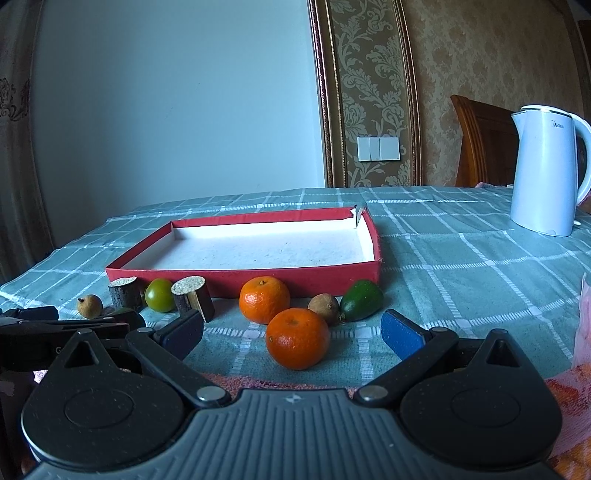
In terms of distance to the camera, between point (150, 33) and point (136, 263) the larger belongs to point (150, 33).
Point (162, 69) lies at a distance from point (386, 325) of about one hundred twelve centimetres.
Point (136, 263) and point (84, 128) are ninety-three centimetres apart.
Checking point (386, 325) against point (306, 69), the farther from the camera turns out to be point (306, 69).
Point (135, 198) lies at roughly ninety-five centimetres from the camera.
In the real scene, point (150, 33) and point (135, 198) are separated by sixty-nine centimetres, point to point.
